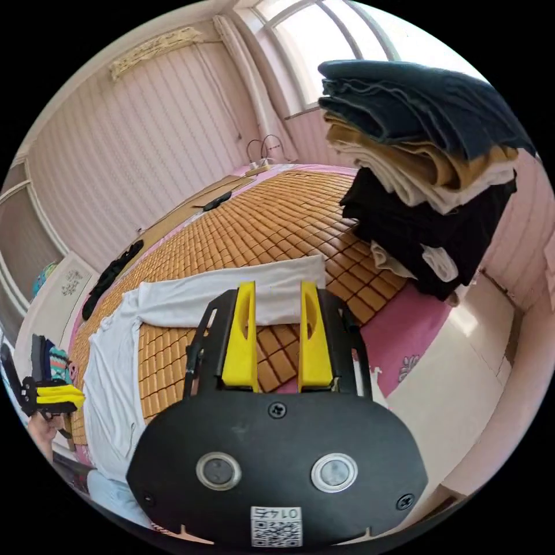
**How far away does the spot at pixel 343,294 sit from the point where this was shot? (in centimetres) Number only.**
24

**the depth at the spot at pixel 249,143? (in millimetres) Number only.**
1457

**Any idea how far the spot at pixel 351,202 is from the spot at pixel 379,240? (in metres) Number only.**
0.09

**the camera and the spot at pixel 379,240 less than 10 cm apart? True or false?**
false

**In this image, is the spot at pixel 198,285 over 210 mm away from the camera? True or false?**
true

